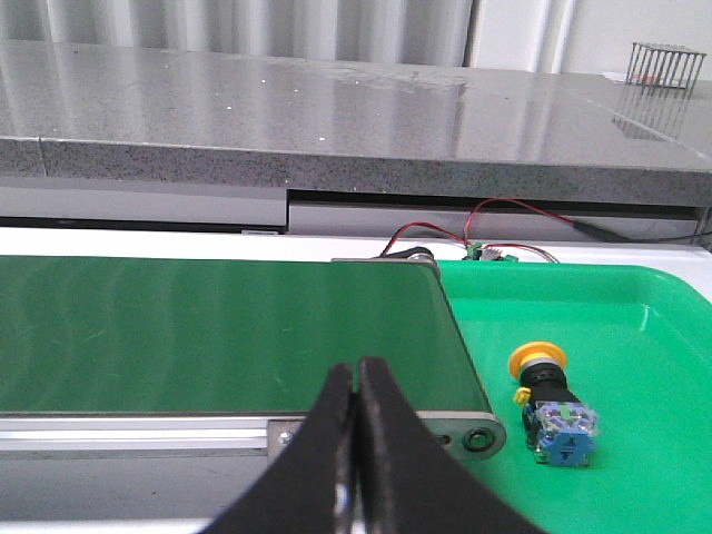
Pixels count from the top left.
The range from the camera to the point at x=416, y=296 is 0.36m.
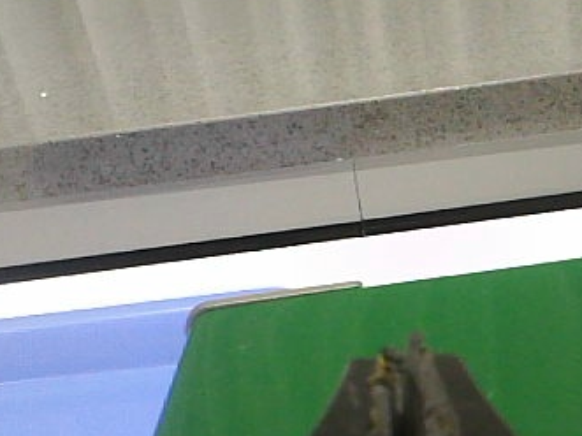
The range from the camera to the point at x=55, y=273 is 0.62m.
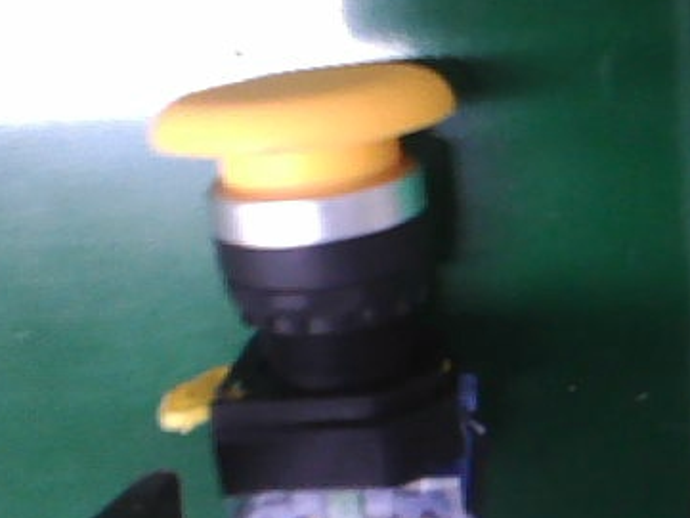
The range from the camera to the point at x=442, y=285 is 0.15m.
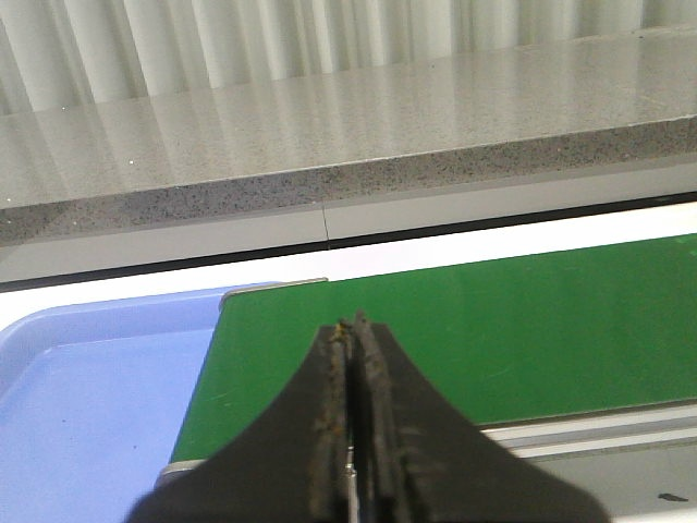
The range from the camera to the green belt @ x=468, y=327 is 0.31m.
